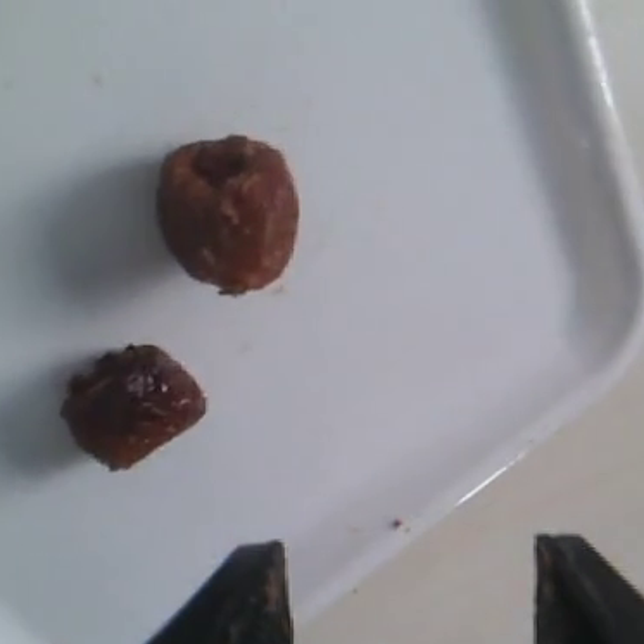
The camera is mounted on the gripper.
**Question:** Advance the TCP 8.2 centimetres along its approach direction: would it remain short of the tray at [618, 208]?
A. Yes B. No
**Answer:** A

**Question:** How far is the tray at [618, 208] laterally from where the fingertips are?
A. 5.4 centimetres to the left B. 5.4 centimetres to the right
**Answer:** B

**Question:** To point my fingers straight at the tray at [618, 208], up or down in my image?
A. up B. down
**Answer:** A

